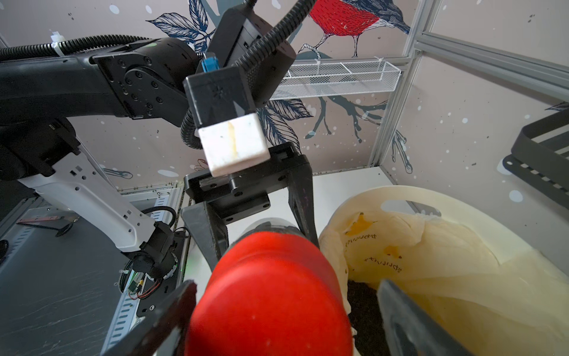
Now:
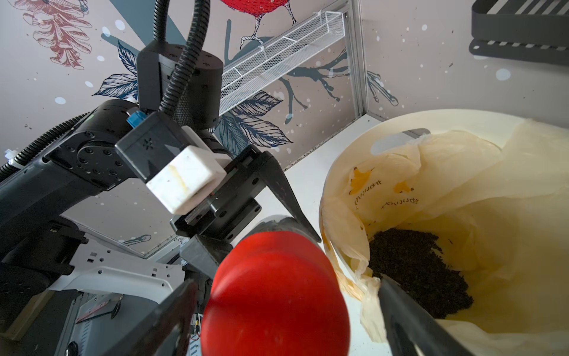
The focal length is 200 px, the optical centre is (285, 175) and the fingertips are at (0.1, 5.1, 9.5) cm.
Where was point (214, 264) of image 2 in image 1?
[211, 239]
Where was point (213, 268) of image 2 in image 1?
[208, 243]
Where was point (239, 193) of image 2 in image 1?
[261, 182]
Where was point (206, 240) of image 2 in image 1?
[210, 211]
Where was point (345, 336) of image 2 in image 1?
out of view
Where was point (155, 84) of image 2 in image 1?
[229, 43]
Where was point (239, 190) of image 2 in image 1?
[264, 179]
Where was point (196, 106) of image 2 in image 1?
[257, 82]
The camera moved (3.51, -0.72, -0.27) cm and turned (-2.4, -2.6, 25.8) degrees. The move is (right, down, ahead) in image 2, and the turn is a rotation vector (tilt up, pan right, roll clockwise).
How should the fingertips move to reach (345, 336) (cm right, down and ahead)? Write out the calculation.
Same point in image 1: out of view, so can't triangulate
Depth by eye ≈ 8.0 cm
Right of the camera ≈ 2.4 cm
Down from the camera ≈ 6.0 cm
Offset = (right, down, depth) - fingertips = (2.4, 6.0, 8.0) - (0.1, 5.1, 9.5) = (2.3, 0.9, -1.5) cm
Is that point where the fingertips would close? maybe
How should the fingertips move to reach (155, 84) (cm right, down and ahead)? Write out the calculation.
Same point in image 1: (229, 43)
Lens distortion: small, but non-square pixels can throw off triangulation
Depth by eye ≈ 18.0 cm
Right of the camera ≈ -11.8 cm
Down from the camera ≈ -7.7 cm
Offset = (right, down, depth) - fingertips = (-11.8, -7.7, 18.0) - (0.1, 5.1, 9.5) = (-11.9, -12.8, 8.5) cm
Is that point where the fingertips would close? no
